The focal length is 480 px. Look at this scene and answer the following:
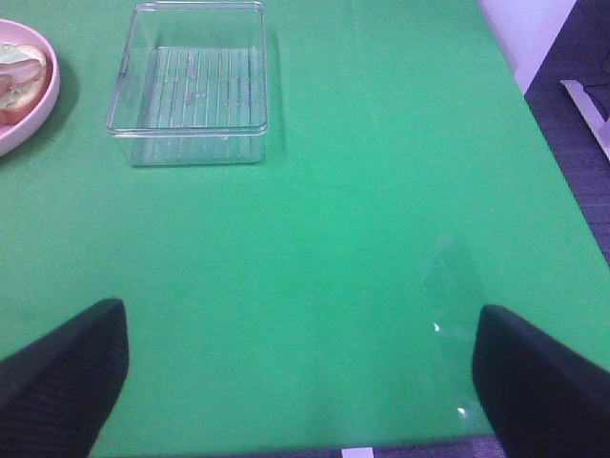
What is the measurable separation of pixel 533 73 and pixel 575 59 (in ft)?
3.545

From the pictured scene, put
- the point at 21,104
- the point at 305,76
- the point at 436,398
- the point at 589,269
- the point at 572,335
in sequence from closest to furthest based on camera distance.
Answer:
the point at 436,398 < the point at 572,335 < the point at 589,269 < the point at 21,104 < the point at 305,76

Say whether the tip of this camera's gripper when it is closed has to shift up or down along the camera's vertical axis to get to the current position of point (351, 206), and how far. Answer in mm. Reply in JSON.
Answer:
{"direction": "up", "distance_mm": 36}

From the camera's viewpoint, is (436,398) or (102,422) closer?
(102,422)

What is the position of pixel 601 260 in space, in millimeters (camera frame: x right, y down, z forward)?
(242, 39, 392)

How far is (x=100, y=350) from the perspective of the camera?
10.2 cm

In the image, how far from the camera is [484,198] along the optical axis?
0.423 m

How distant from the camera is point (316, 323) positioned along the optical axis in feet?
1.143

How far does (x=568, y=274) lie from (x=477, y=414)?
0.143 meters

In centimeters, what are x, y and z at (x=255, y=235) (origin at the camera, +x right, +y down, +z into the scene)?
(-4.0, 1.9, 38.9)

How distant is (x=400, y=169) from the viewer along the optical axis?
43.9 centimetres

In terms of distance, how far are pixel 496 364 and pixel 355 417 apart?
0.225 meters

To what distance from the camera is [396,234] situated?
0.397m

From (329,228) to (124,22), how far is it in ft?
1.153

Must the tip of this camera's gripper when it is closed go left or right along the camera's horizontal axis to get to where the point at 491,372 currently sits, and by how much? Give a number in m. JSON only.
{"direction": "right", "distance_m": 0.043}

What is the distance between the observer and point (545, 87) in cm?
137.4

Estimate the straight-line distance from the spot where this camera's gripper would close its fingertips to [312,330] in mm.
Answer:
231

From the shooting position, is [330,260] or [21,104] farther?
[21,104]

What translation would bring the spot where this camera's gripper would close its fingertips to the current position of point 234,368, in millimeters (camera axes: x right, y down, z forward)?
(-48, 75, 207)

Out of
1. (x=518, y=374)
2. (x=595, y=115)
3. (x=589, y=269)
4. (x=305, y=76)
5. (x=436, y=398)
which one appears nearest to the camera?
(x=518, y=374)

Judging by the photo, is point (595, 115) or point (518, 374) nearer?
point (518, 374)

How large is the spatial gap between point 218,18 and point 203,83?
81mm

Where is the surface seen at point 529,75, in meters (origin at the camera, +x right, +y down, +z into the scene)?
(0.265, -0.161, 0.568)

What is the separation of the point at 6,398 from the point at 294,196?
13.65 inches

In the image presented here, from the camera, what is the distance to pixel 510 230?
0.405m

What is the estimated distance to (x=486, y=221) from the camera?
1.342 feet

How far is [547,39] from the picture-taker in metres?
0.526
